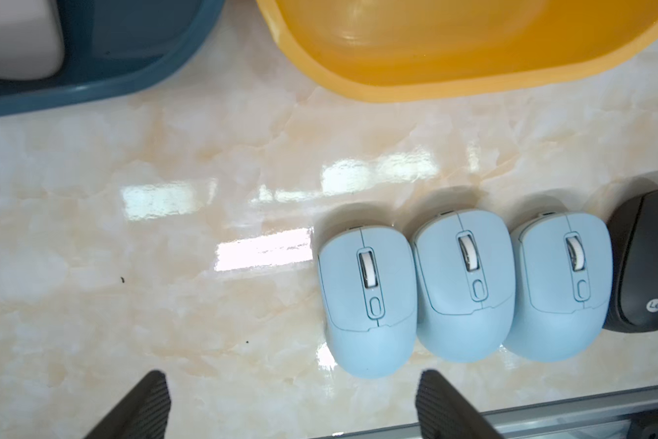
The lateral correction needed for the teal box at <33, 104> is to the left.
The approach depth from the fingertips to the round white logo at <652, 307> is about 10 cm.
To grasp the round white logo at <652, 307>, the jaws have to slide right.
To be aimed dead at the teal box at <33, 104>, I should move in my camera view up.
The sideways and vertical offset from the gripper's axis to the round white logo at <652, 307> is 23 cm to the right and 6 cm down.
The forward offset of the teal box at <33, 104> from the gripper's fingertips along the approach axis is 5 cm.
